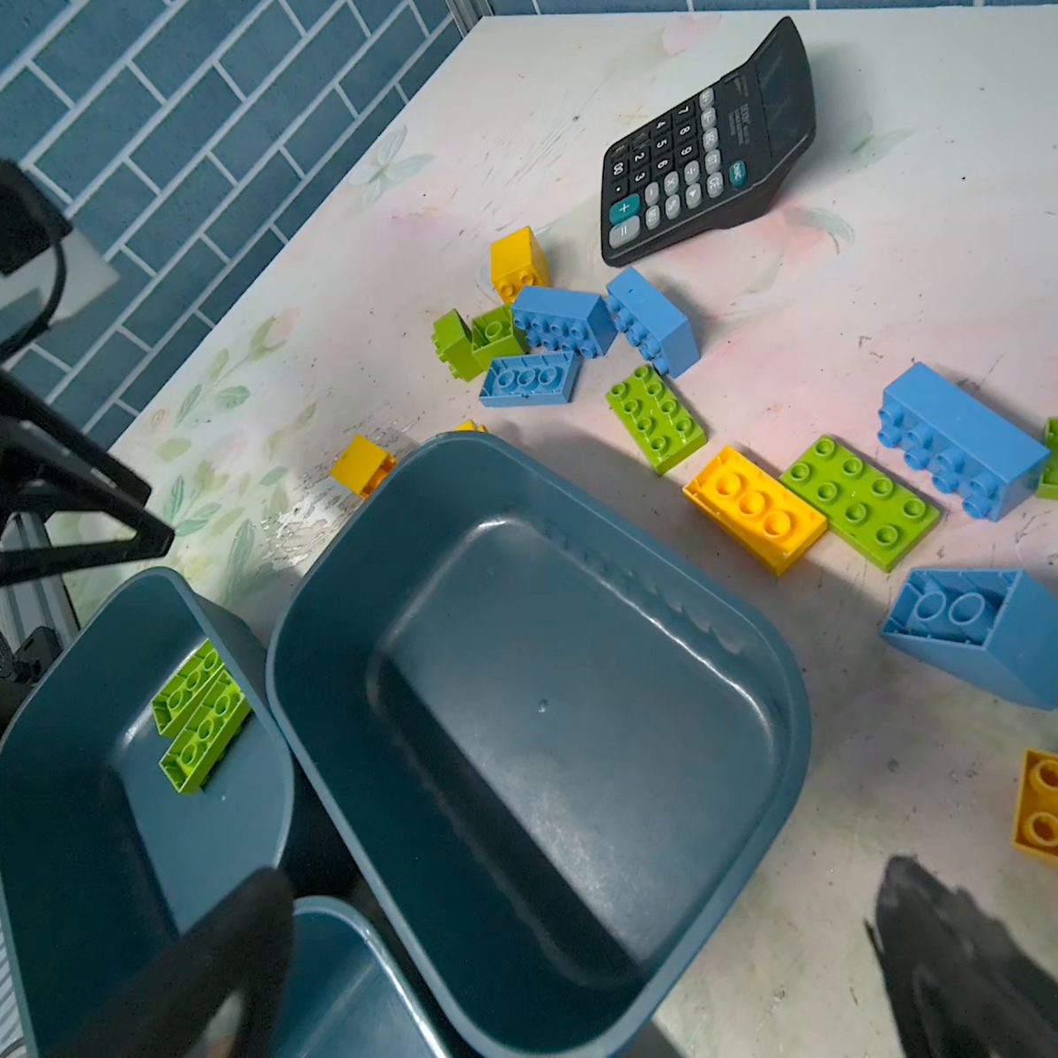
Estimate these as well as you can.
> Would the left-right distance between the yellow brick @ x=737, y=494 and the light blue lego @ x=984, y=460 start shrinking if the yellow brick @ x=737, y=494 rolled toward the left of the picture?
No.
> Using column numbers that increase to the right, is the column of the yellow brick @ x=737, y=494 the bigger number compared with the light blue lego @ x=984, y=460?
No.
